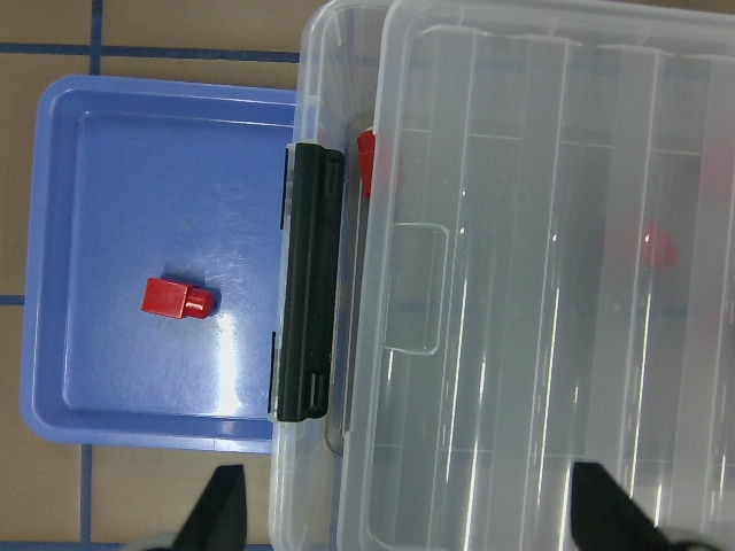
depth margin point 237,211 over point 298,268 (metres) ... 0.170
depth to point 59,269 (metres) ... 0.492
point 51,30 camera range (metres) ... 0.505
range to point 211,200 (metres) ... 0.508
